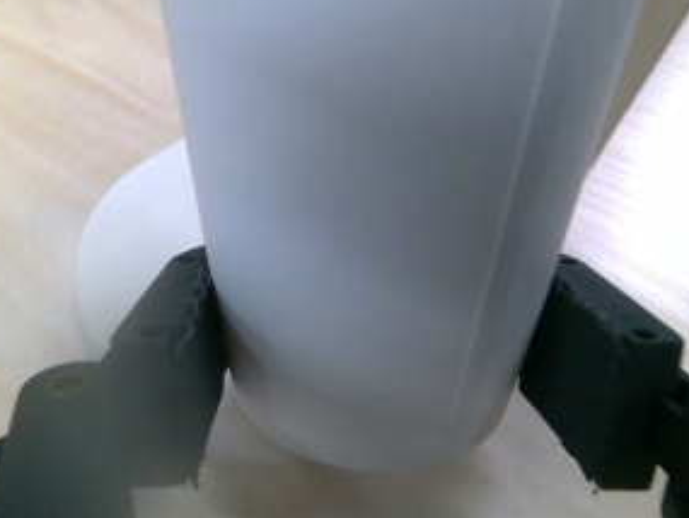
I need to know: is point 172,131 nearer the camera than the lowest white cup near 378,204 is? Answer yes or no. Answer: No
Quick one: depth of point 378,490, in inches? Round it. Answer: Approx. 4 inches
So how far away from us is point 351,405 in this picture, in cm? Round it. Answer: Approx. 7 centimetres
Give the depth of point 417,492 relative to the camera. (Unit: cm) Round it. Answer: Approx. 11 centimetres
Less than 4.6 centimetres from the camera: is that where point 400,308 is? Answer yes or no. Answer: No
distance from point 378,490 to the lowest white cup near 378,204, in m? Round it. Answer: Approx. 0.08 metres
